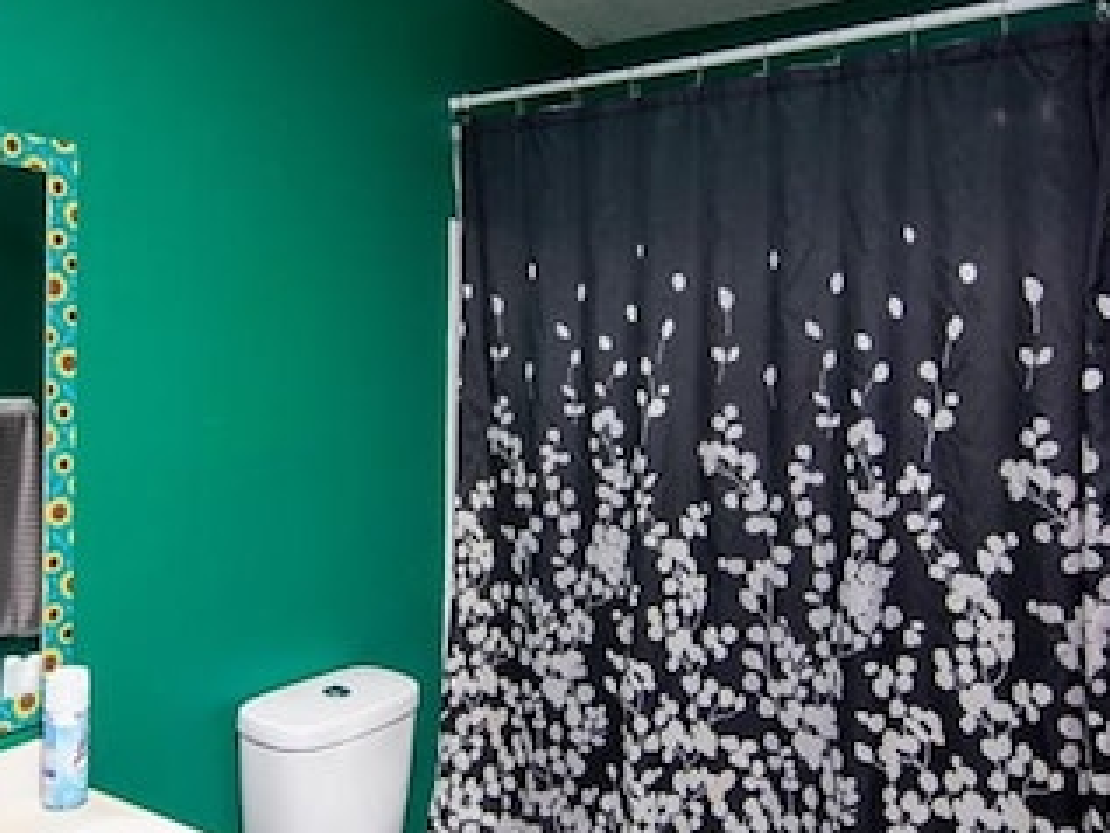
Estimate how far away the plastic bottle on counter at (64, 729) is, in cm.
140.6
